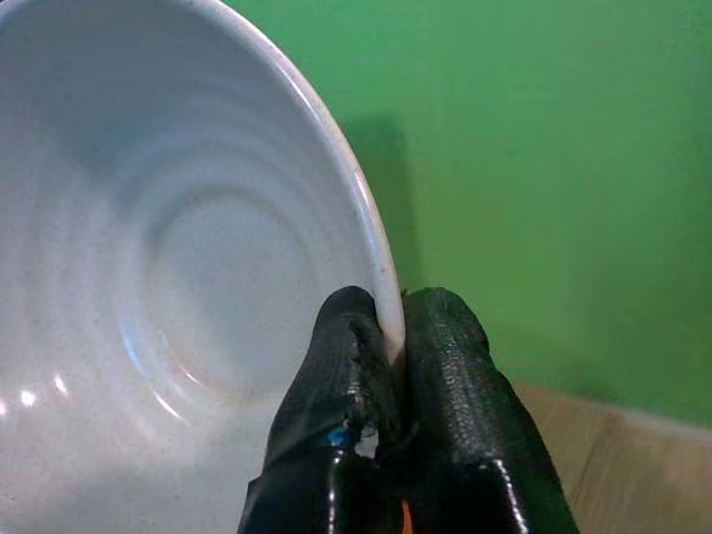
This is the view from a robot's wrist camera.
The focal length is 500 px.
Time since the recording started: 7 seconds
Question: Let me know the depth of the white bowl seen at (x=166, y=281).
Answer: 159 millimetres

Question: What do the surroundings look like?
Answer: There is a plain green surface, with a light brown, wood-like surface at the lower right.

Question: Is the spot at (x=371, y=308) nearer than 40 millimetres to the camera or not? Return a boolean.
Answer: false

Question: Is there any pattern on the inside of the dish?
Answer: Yes, faint concentric rings run around its inside.

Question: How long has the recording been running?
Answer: 7 seconds

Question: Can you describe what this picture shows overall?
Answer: A gripper with two black, tape-like covered fingers is pinching the rim of a whitish bowl. The bowl fills much of the left side, with a plain green surface behind it and a bit of light brown, wood-like surface at the lower right.

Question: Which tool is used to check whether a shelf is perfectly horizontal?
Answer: A spirit level

